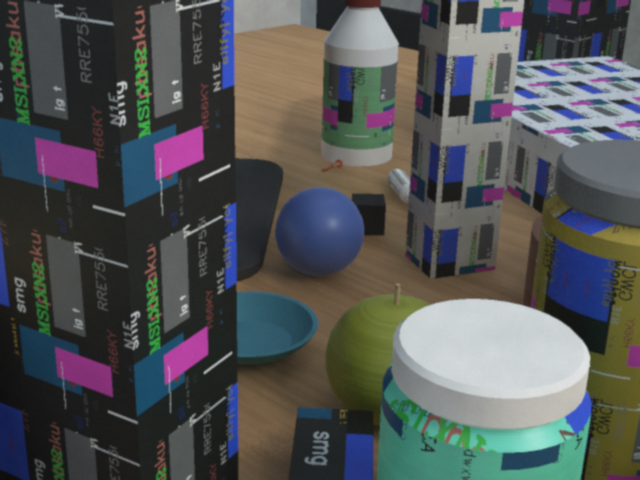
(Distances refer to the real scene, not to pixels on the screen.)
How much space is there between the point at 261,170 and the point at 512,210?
0.20 m

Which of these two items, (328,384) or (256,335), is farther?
(256,335)

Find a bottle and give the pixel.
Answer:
[359,87]

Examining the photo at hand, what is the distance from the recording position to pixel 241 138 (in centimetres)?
88.6

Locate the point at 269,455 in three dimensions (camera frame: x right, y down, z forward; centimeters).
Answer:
(-2.3, 9.9, 44.4)

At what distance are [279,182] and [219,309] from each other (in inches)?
17.05

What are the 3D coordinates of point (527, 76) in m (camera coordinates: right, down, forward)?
(0.188, -0.148, 0.876)

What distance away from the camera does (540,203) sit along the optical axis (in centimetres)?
72.9

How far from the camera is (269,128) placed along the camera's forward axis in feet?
3.01

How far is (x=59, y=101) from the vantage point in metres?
0.27

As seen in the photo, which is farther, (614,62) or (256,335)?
(614,62)

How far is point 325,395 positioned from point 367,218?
0.21 metres

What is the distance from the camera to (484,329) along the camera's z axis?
33.4cm

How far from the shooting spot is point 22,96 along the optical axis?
0.28 metres

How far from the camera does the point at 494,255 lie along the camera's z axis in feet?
2.07

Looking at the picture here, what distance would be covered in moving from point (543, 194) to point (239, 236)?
0.773 feet

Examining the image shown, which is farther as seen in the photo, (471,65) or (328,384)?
(471,65)

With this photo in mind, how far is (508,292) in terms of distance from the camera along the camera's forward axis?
0.61 metres

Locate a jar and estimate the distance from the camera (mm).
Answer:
(484, 395), 299 mm
